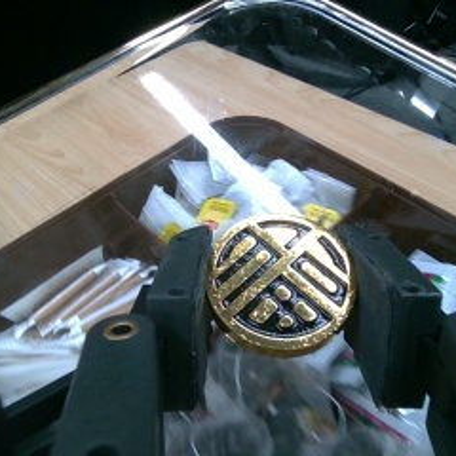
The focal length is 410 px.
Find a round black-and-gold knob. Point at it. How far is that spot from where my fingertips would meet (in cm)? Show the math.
Where the fingertips would meet: at (271, 252), depth ≈ 11.2 cm
Round black-and-gold knob: at (280, 287), depth ≈ 8.8 cm
Ahead = object depth - fingertip depth = 8.8 - 11.2 = -2.4 cm
Right of the fingertips ≈ 0.0 cm
Down from the fingertips ≈ 0.6 cm
Distance = sqrt(ahead^2 + right^2 + down^2) = sqrt((-2.4)^2 + 0.0^2 + 0.6^2) = 2.5 cm
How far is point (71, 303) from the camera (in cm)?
25.0
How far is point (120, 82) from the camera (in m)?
0.486
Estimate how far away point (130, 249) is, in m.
0.288
